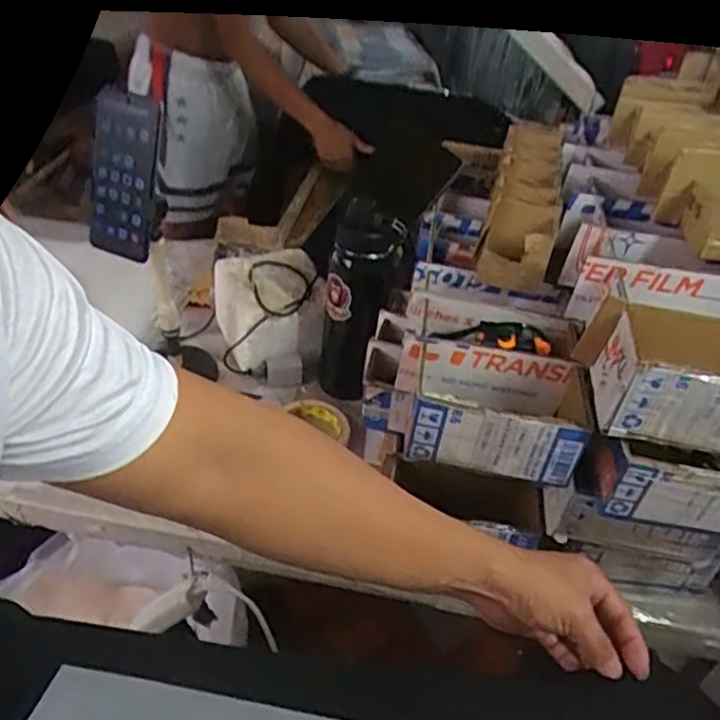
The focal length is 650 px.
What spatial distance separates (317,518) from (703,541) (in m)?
0.389

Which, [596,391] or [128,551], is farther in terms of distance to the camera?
[128,551]

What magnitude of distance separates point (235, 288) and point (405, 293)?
0.796 ft

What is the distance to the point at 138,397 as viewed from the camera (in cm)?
33.5

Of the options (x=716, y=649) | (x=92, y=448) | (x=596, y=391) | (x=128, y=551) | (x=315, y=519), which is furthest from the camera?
(x=128, y=551)

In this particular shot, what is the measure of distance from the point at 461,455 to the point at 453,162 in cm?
48.7

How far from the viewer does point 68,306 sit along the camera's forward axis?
0.308m

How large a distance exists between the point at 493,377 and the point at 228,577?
39.8 cm

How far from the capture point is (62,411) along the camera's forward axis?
1.008 feet

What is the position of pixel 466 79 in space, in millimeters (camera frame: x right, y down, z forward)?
(432, -1135, 2629)

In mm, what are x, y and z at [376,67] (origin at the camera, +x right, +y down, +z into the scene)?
(59, -1044, 2325)

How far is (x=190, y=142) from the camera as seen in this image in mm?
1675

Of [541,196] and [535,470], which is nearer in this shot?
[535,470]

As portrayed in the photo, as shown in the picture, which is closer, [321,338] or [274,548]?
[274,548]

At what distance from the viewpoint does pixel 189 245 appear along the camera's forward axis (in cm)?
116.2

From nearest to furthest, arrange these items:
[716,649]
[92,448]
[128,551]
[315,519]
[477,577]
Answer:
[92,448] → [315,519] → [477,577] → [716,649] → [128,551]

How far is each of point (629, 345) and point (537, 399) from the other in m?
0.137

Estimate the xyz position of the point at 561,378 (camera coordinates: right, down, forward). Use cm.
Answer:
(19.4, 1.8, 62.6)

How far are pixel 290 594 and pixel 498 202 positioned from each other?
499mm

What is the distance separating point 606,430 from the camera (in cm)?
52.7

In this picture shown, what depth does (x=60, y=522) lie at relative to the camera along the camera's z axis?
71.9cm

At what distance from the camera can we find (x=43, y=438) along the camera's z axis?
1.004ft

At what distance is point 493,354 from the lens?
0.621m
